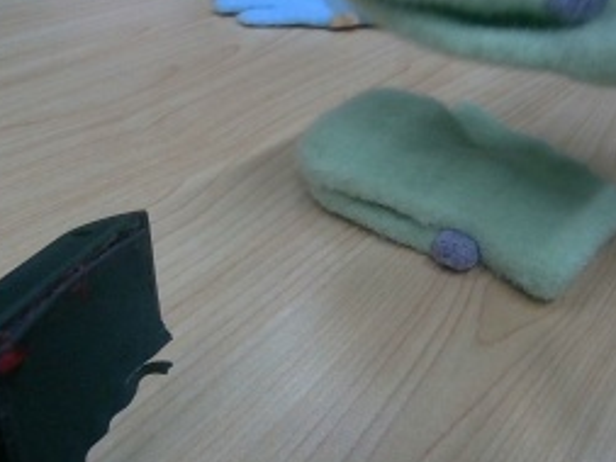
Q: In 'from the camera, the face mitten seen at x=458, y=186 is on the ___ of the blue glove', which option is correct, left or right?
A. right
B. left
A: A. right
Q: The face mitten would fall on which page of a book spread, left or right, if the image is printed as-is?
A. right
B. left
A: A. right
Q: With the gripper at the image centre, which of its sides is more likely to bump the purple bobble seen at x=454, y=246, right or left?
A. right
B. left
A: A. right
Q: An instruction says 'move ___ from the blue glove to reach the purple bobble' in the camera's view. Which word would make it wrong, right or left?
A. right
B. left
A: B. left
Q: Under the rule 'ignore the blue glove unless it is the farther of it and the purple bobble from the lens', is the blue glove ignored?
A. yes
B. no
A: B. no
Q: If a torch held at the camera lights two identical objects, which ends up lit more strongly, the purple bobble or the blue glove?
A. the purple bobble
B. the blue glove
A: A. the purple bobble
